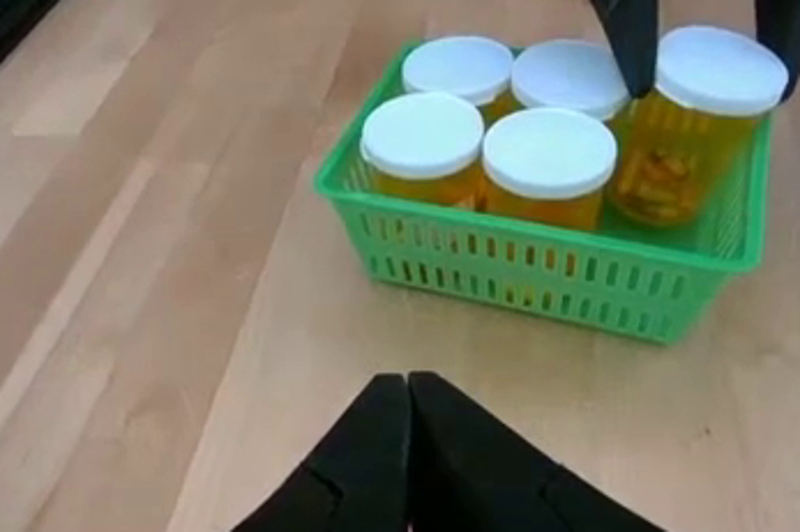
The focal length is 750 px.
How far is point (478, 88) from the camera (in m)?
0.290
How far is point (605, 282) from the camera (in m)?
0.258
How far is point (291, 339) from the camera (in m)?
0.304
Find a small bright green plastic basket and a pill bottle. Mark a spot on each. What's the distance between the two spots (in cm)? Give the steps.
Small bright green plastic basket: pixel (628, 279), depth ~ 25.2 cm
Pill bottle: pixel (711, 102), depth ~ 25.8 cm
Difference across the image ~ 6.9 cm
Depth difference = 25.8 - 25.2 = 0.6 cm
Distance = sqrt(difference across the image**2 + depth difference**2) = sqrt(6.9**2 + 0.6**2) = 6.9 cm
